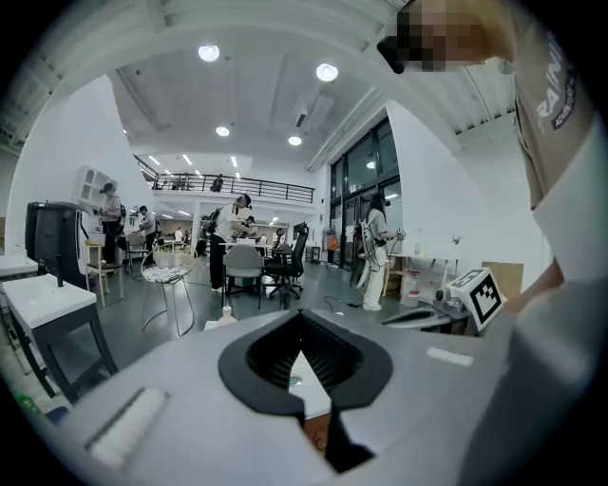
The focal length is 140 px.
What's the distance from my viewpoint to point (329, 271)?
4.49 m
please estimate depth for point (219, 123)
4.13 m
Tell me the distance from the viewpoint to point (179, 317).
1.10 m
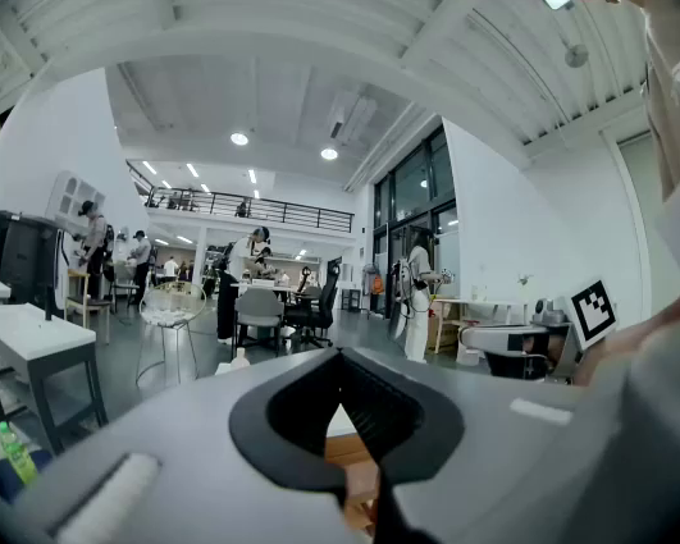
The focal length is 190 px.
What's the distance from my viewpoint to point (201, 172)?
6.07 m
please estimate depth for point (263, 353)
2.04 m
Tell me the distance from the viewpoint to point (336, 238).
6.52 m
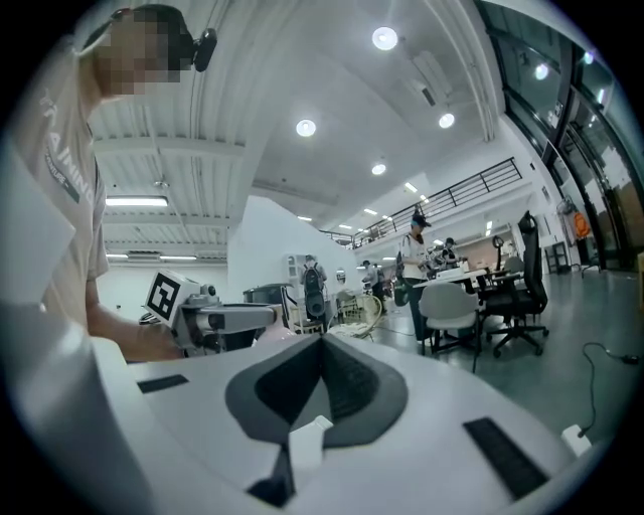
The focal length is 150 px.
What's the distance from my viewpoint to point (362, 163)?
5.24 m
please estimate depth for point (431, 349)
1.29 m
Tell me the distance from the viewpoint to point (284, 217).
3.95 m
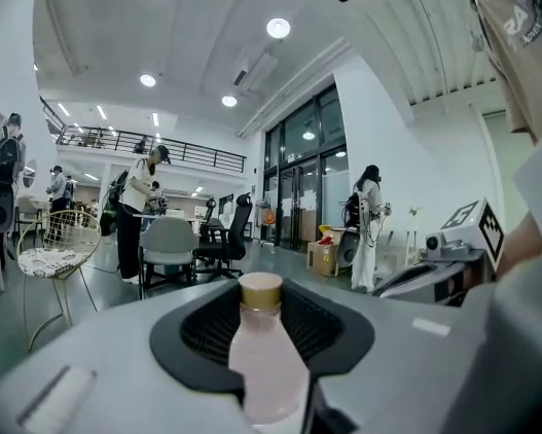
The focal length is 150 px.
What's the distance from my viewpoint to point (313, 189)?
4.03 m
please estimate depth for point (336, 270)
2.34 m
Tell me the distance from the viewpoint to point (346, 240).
1.86 m
